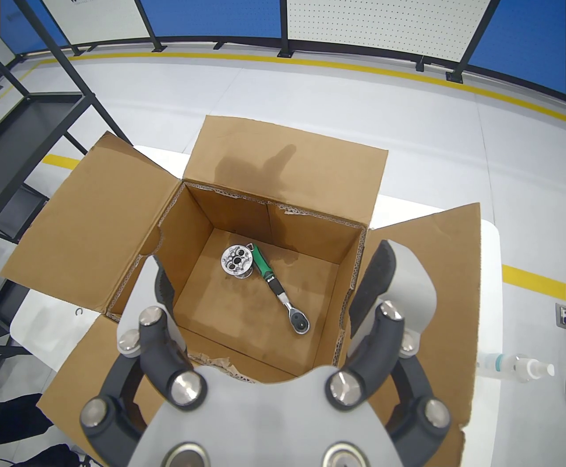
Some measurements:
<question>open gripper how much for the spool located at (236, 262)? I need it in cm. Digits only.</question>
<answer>6</answer>
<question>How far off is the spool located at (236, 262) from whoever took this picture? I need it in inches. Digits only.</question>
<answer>16</answer>
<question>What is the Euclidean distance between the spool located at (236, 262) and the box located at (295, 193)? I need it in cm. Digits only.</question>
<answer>17</answer>
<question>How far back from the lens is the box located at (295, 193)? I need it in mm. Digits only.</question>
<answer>309</answer>
